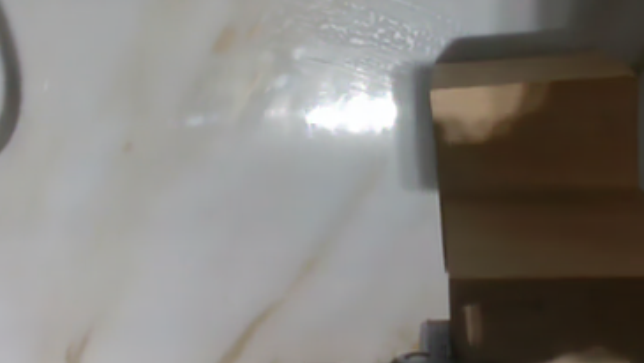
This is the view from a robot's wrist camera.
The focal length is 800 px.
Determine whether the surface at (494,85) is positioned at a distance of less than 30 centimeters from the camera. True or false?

True

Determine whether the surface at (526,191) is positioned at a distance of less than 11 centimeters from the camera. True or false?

False

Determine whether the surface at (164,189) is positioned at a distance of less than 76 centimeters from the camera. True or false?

True

